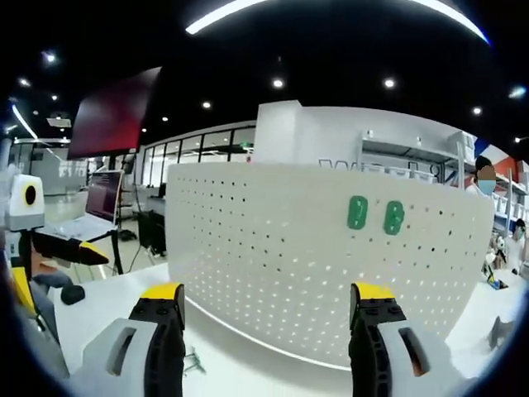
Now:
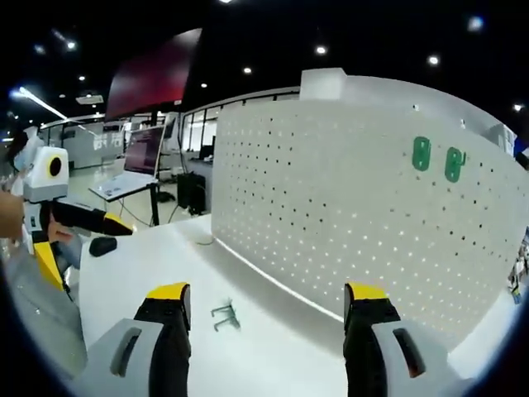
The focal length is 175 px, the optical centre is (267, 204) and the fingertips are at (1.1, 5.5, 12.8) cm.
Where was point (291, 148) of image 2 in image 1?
[244, 200]
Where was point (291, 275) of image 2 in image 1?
[256, 320]
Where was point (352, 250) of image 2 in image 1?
[313, 295]
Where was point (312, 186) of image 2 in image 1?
[266, 238]
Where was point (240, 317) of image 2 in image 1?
[205, 363]
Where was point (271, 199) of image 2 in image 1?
[228, 250]
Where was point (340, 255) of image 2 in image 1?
[301, 299]
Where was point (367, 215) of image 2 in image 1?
[320, 265]
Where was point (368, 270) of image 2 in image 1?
[333, 310]
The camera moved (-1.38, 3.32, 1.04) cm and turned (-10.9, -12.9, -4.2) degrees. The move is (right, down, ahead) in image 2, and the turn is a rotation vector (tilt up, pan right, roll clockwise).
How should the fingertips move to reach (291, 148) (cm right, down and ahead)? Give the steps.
In image 1: (244, 200)
Lens distortion: too large to triangulate
Estimated depth: about 28.7 cm
Right of the camera: about 4.2 cm
Down from the camera: about -9.6 cm
Offset = (right, down, depth) - fingertips = (4.2, -9.6, 28.7) - (1.1, 5.5, 12.8) = (3.1, -15.1, 15.9) cm
Is that point where the fingertips would close? no
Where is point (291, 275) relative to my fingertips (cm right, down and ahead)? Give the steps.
In image 1: (256, 320)
Lens distortion: too large to triangulate
Estimated depth: about 32.8 cm
Right of the camera: about 4.9 cm
Down from the camera: about 14.0 cm
Offset = (right, down, depth) - fingertips = (4.9, 14.0, 32.8) - (1.1, 5.5, 12.8) = (3.8, 8.5, 20.0) cm
Is that point where the fingertips would close? no
